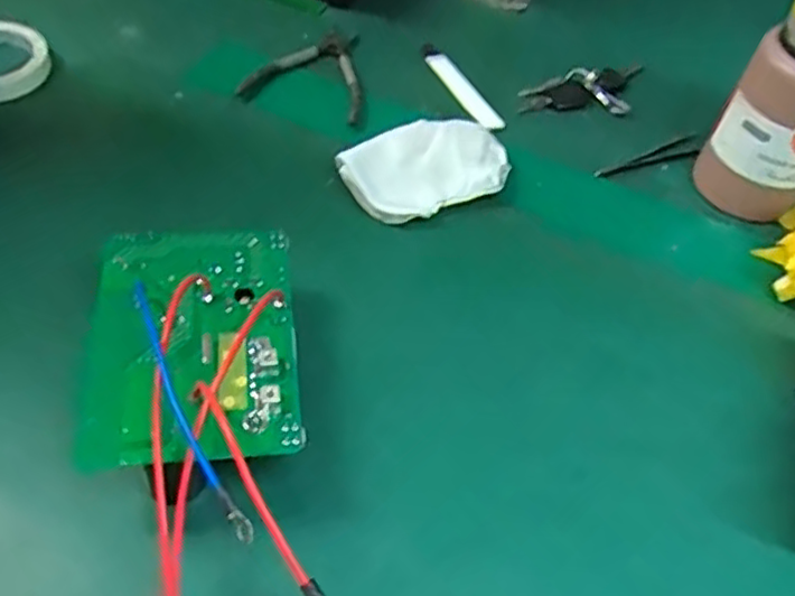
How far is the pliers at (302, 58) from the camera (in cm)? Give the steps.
Edge pixels: (234, 91), (362, 91)
Real span across the line of sight ≈ 11.7 cm
Apparent span = 362 − 234 = 128 px
Focal length ≈ 730 px
Distance = focal length × real span ÷ apparent span = 730 × 11.7 ÷ 128 = 66.7 cm
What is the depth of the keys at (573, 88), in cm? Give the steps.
Edge pixels: (520, 112), (643, 68)
Real span across the line of sight ≈ 12.5 cm
Apparent span = √((643 − 520)² + (112 − 68)²) = 131 px
Distance = focal length × real span ÷ apparent span = 730 × 12.5 ÷ 131 = 69.7 cm
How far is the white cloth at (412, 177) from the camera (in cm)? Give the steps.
Edge pixels: (351, 194), (499, 141)
Real span across the line of sight ≈ 12.7 cm
Apparent span = √((499 − 351)² + (194 − 141)²) = 157 px
Distance = focal length × real span ÷ apparent span = 730 × 12.7 ÷ 157 = 59.1 cm
